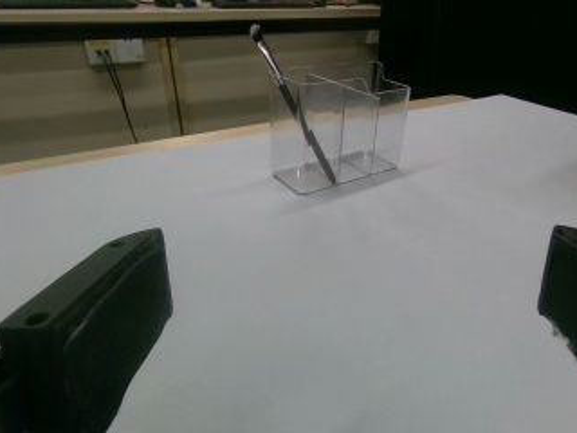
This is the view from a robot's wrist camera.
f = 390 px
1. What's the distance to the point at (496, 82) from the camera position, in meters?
1.235
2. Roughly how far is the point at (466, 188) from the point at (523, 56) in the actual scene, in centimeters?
102.3
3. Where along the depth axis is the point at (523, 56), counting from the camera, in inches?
44.0
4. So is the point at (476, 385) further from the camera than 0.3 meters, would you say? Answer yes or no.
No
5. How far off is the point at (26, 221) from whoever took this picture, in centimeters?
32.8
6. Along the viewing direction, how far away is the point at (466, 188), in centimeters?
37.2
